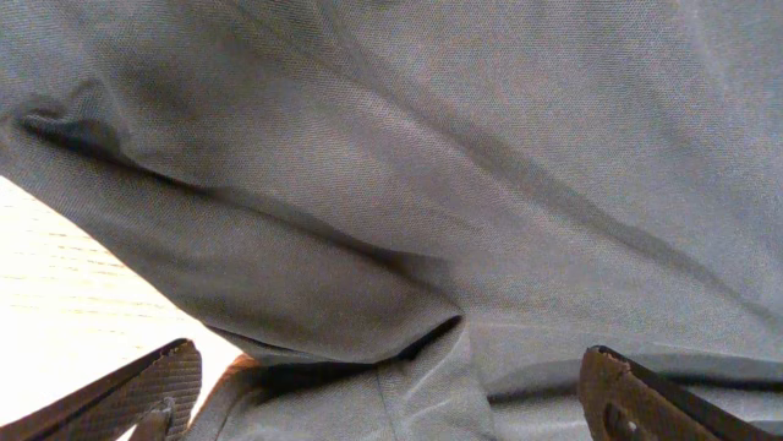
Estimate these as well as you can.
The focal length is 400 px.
The separation between the fingertips and the garment at [442, 191] measures 0.093m.
